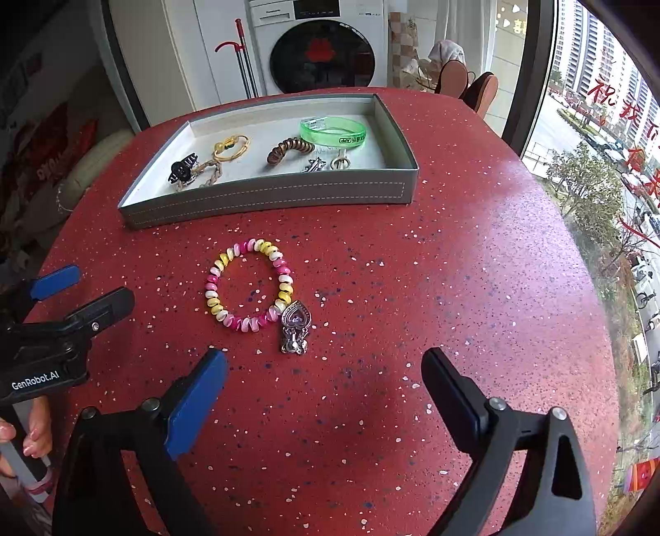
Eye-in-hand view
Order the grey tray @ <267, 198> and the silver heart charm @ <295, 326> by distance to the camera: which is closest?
The silver heart charm.
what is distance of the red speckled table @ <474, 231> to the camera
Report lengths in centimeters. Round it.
18cm.
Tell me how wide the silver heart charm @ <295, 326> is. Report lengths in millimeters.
17mm.
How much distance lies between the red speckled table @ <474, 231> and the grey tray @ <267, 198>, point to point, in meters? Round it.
0.17m.
